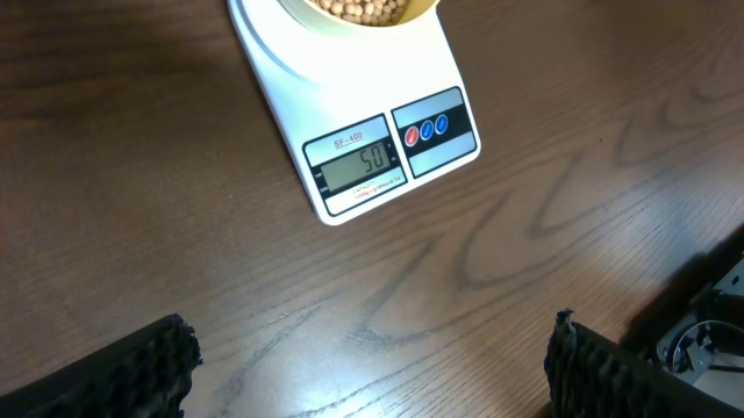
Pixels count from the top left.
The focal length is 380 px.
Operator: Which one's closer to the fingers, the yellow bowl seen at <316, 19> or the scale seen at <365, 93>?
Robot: The yellow bowl
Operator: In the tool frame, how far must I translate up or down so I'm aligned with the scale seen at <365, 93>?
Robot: Up: 1 inch
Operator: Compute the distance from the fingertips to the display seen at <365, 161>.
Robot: About 8 inches
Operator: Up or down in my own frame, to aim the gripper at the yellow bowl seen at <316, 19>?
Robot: Up
